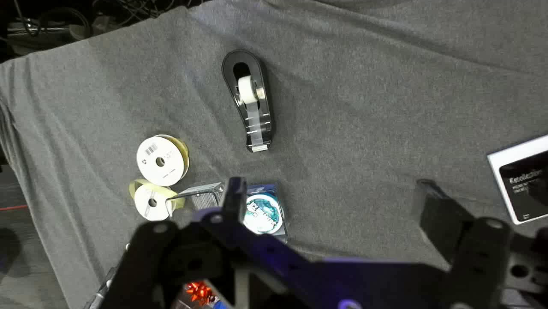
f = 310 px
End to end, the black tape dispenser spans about 170mm.
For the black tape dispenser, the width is 57mm.
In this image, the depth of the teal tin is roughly 555mm.
